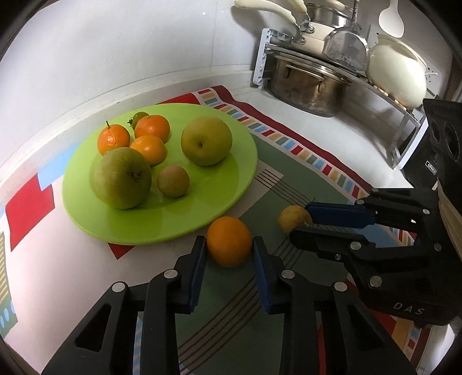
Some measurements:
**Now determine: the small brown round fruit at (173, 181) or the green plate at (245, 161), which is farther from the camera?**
The green plate.

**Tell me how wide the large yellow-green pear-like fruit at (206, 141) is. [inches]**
1.9 inches.

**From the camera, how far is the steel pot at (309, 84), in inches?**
11.2 inches.

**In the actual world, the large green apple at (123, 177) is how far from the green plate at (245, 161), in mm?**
112 millimetres.

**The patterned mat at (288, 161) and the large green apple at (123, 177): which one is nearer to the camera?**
The large green apple.

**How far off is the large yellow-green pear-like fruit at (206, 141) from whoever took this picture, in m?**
0.148 metres.

